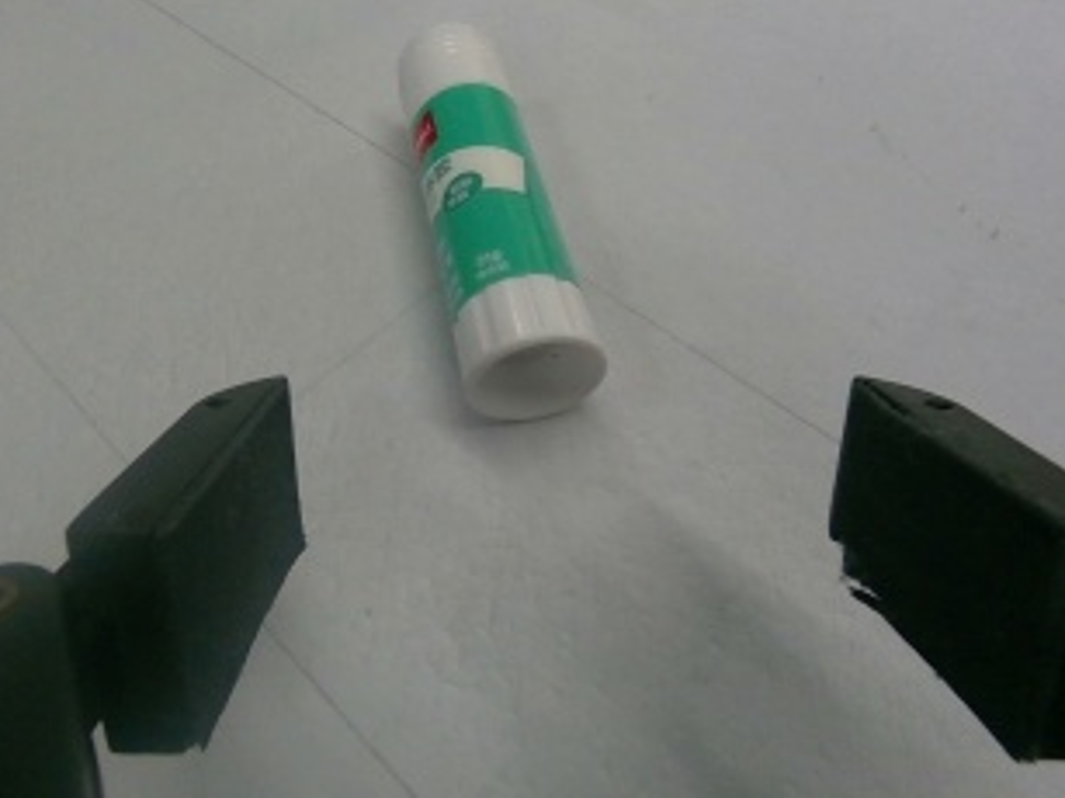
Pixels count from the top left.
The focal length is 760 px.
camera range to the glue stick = 0.14 metres
